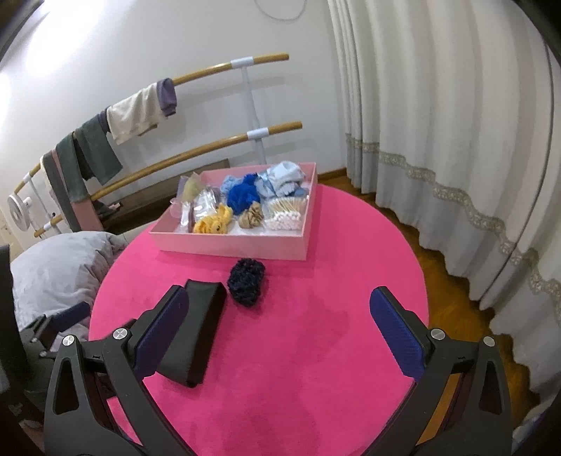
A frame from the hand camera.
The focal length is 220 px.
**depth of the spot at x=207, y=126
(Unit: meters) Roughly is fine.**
1.40

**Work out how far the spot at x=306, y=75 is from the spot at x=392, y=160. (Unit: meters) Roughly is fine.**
0.91

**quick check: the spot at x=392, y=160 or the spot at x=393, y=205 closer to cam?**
spot at x=392, y=160

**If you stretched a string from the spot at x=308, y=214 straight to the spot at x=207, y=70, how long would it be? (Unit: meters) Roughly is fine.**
1.15

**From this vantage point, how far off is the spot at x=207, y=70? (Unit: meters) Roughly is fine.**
0.95

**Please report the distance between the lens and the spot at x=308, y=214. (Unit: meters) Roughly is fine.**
0.34

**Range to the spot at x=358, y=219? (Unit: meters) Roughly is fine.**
0.36

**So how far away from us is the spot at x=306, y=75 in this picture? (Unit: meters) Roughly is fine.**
1.35

